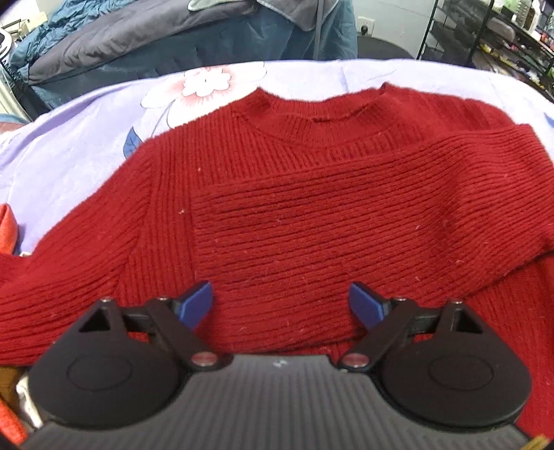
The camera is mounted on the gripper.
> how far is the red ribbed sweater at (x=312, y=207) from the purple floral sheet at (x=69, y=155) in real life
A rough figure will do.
Around 32 cm.
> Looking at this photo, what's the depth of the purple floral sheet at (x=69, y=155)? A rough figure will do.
That's 25 cm.
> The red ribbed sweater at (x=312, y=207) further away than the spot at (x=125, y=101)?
no
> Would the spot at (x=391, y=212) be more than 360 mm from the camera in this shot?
no
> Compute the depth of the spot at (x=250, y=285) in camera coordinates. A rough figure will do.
Roughly 16 cm from the viewpoint.
